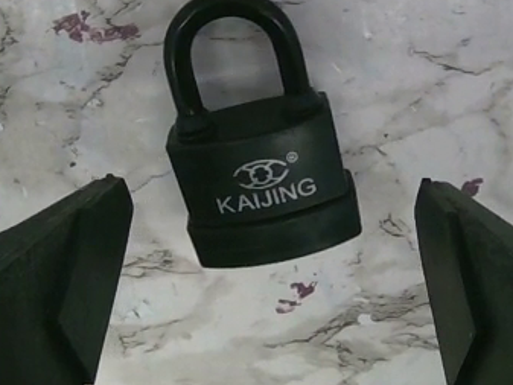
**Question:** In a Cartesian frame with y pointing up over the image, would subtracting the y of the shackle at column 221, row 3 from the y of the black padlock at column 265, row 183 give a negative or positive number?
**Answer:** negative

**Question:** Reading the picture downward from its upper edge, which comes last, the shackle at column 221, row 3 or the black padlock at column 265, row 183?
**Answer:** the black padlock

